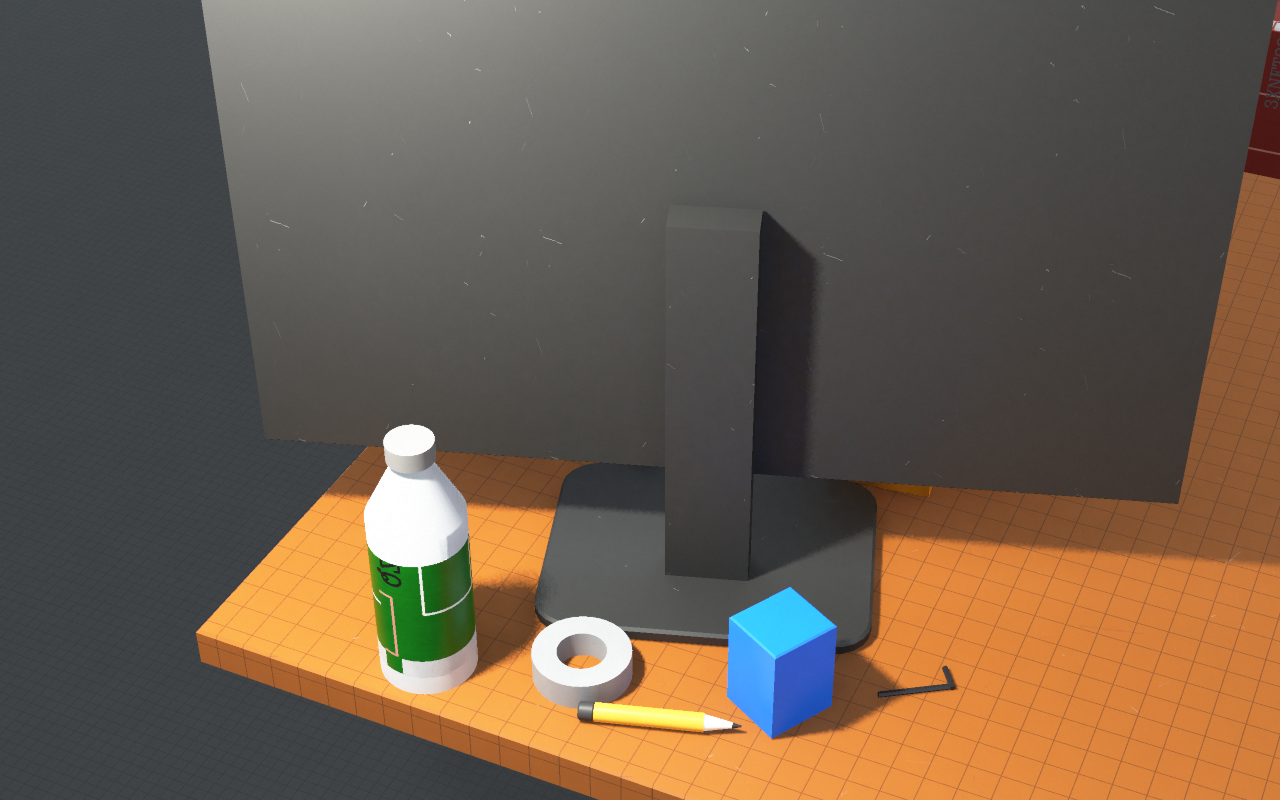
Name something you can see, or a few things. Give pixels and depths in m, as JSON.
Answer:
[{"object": "block", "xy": [781, 661], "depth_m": 1.202}, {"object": "monitor", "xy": [740, 260], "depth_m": 1.191}]

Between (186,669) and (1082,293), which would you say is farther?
(186,669)

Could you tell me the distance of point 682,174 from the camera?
1.192 m

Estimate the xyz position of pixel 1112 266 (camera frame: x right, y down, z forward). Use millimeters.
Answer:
(278, -78, 1193)

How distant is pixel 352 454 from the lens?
261.1 cm

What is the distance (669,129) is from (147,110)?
2353 millimetres

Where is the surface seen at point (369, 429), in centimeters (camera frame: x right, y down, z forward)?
(-17.8, 1.9, 133.5)

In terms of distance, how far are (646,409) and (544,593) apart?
142 millimetres

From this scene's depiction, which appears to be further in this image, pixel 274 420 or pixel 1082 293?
pixel 274 420

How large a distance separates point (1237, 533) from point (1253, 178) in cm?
49.3

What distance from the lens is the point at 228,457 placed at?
2.607m

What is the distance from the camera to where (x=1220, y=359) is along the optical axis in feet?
5.100

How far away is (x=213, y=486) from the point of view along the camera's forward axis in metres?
2.560

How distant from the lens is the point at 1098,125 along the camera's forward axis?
1.140 metres

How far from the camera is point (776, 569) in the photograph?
4.422 ft

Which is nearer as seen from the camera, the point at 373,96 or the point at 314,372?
the point at 373,96

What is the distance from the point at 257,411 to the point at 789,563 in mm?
1467

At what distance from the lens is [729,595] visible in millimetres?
1328
